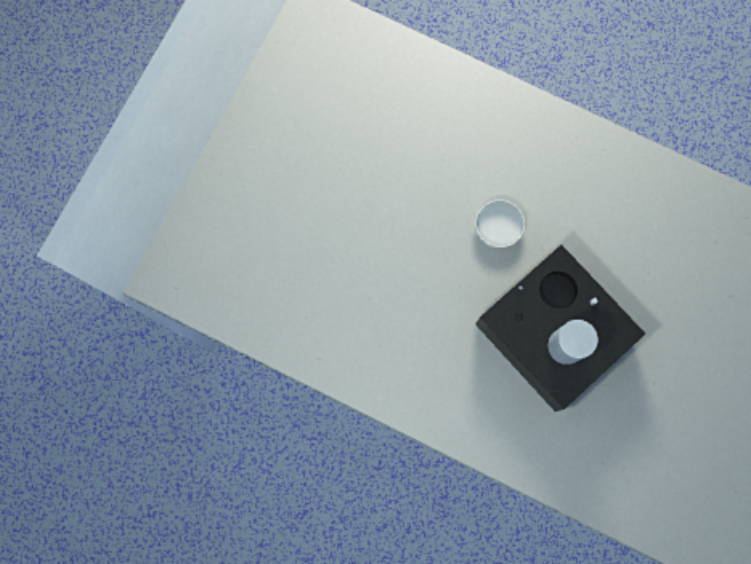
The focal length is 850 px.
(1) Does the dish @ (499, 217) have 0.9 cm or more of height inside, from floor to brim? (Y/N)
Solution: Y
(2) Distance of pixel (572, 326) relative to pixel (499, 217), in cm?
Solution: roughly 22.0 cm
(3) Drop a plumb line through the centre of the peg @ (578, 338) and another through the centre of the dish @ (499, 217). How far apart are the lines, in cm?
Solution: roughly 18.5 cm
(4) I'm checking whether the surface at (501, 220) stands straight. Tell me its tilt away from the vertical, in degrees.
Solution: roughly 90 deg
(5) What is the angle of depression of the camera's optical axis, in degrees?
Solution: roughly 79 deg
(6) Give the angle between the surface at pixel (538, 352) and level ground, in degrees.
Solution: roughly 0 deg
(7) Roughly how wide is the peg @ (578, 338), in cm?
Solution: roughly 4.6 cm
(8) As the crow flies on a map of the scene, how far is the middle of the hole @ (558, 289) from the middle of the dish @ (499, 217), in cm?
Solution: roughly 11.9 cm
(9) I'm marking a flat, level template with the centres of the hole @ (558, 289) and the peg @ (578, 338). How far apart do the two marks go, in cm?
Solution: roughly 7.2 cm
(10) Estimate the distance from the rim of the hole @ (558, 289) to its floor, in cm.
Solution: roughly 2.1 cm
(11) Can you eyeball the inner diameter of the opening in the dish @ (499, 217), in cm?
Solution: roughly 6.3 cm
